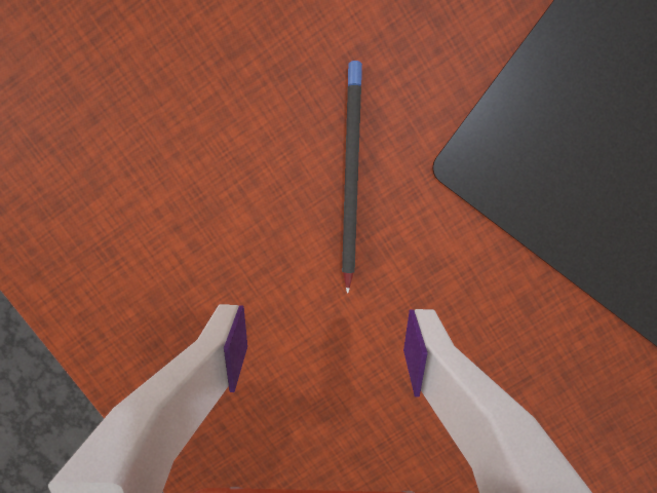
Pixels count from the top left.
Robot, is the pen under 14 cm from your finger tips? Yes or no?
Yes
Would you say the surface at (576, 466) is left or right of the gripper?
Right
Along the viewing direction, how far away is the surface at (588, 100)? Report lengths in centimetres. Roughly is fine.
23 cm
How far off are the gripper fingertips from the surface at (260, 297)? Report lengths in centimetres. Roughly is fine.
10 cm
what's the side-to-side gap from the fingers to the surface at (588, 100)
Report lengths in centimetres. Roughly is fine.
Right 15 cm
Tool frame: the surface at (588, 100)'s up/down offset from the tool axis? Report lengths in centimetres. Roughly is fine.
Up 7 cm
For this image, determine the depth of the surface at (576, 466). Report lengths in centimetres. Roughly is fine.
26 cm
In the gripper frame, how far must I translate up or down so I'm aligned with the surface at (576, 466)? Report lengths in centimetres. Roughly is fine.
Down 16 cm
